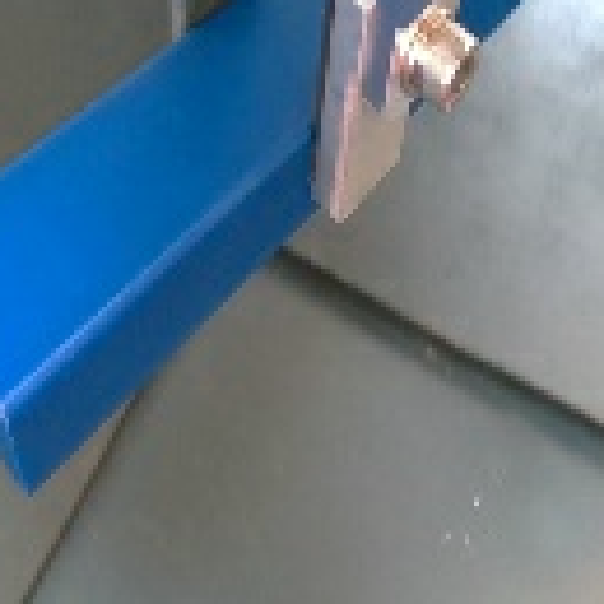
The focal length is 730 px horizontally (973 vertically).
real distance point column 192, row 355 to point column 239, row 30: 16.3 centimetres
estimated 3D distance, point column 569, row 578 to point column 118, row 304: 21.8 centimetres
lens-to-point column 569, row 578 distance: 27.9 centimetres
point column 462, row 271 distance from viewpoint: 30.3 centimetres
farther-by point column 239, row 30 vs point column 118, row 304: 3.5 centimetres
